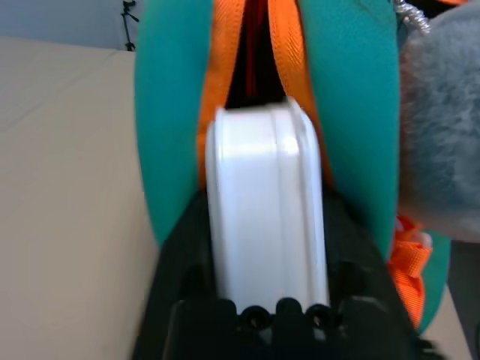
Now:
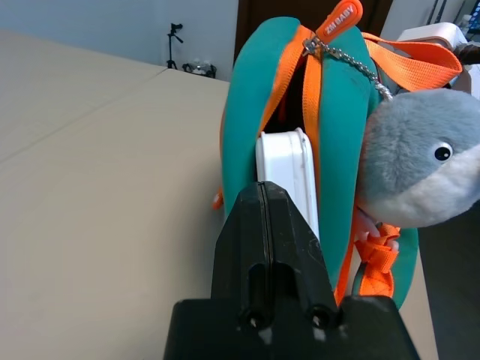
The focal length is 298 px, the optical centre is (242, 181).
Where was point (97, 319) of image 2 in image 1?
out of view
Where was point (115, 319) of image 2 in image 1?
out of view
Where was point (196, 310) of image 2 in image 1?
on the gripper
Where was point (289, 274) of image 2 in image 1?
on the gripper
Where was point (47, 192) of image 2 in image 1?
out of view
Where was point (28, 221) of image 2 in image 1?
out of view
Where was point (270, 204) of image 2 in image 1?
on the gripper
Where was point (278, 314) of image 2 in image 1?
on the gripper
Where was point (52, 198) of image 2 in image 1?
out of view
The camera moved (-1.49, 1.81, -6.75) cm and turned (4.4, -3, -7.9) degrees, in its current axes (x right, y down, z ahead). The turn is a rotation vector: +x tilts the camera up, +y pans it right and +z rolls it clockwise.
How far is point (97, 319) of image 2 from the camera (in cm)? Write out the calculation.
Match in image 1: out of view, so can't triangulate
Depth ~ 25.7 cm
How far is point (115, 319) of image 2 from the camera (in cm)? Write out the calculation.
Match in image 1: out of view, so can't triangulate
Depth ~ 26.0 cm
